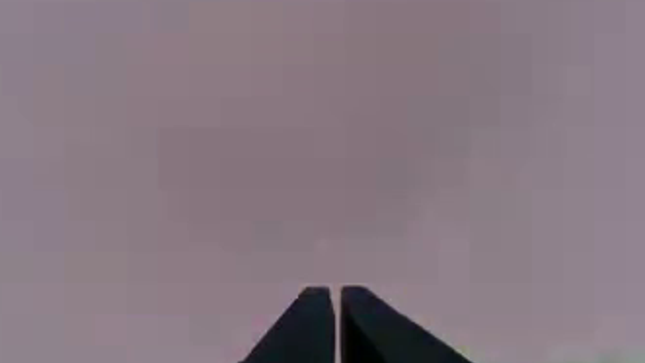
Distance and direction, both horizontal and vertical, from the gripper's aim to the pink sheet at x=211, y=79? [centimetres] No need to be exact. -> 2 centimetres left and 4 centimetres up should do it.
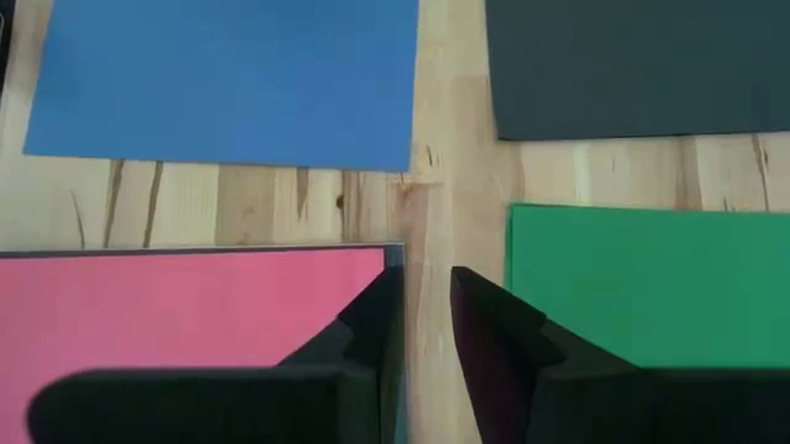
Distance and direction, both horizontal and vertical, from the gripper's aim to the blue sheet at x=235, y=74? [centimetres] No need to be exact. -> 13 centimetres left and 5 centimetres up should do it.
